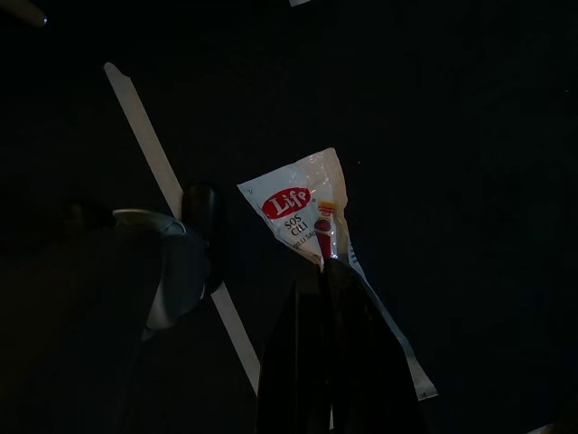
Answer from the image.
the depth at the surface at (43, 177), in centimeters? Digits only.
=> 60.7
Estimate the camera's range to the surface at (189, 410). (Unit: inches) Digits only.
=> 27.4
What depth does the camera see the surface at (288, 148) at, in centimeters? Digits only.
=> 61.8
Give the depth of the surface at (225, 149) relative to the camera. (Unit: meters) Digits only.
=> 0.613
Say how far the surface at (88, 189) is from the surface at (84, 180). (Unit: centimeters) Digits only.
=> 1.6
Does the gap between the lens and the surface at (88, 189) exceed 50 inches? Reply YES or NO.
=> NO.
